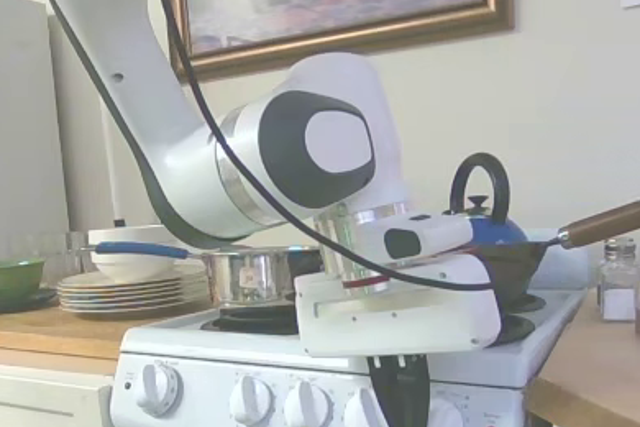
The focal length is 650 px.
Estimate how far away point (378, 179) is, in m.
0.52
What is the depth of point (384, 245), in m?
0.51
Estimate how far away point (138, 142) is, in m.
0.50
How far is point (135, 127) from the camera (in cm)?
49.7
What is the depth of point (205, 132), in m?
0.48
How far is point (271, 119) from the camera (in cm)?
43.5
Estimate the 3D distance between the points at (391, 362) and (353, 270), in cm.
9.1
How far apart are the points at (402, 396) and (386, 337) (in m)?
0.06
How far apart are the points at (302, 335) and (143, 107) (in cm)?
25.0
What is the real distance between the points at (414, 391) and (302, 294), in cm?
13.7
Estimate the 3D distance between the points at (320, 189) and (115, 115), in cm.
17.7
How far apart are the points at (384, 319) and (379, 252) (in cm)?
6.5
